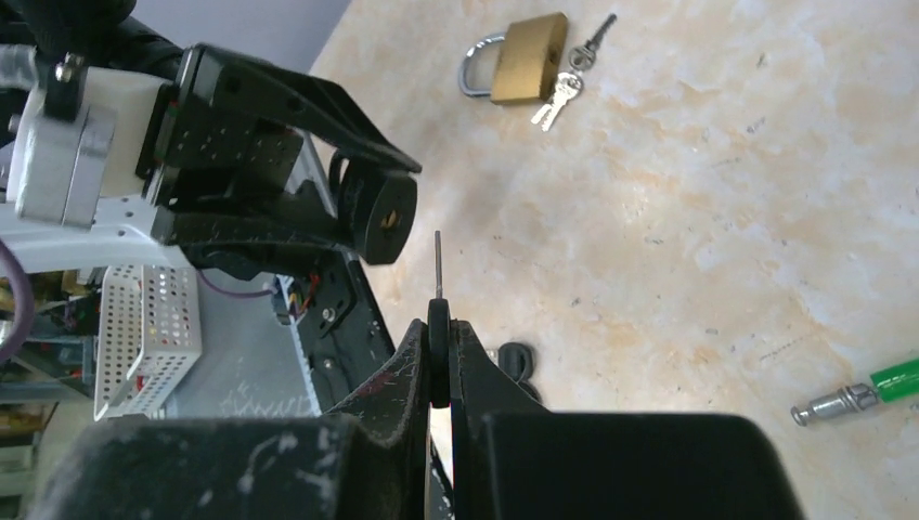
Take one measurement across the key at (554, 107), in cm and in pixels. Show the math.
Real span ≈ 4.5 cm
Opposite edges: (542, 129), (575, 74)
Apparent span = √((575 - 542)² + (129 - 74)²) = 64 px
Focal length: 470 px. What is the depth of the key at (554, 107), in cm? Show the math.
Depth = focal length · real span / apparent span = 470 · 4.5 / 64 = 33.0 cm
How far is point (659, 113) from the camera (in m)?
0.29
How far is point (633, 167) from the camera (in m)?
0.30
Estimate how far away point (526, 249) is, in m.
0.35
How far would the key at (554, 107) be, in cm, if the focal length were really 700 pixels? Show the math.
Depth = focal length · real span / apparent span = 700 · 4.5 / 64 = 49.2 cm
